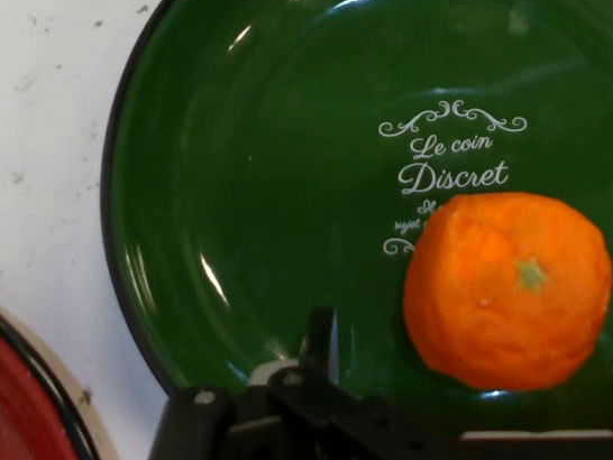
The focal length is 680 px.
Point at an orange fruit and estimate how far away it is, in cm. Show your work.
Position in the image: (508, 285)
Opposite edges: (405, 287), (610, 295)
Size in pixels = sqrt((610 - 405)^2 + (295 - 287)^2) = 205 px
Actual size ≈ 6.2 cm
Distance from the camera = focal length * actual size / size in pixels = 680 * 6.2 / 205 = 20.6 cm
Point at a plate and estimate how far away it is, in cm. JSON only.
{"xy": [318, 86], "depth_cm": 25.9}
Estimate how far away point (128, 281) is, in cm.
21.5
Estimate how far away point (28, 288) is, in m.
0.243
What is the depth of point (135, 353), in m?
0.237
